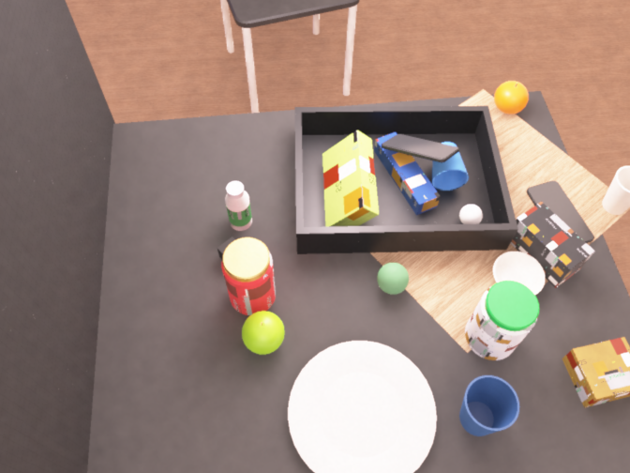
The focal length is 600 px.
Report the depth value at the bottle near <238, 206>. About 108.0 centimeters.
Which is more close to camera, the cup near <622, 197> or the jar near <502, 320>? I'd say the jar.
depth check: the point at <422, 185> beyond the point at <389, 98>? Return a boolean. false
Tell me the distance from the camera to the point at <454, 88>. That's 242.8 centimeters.
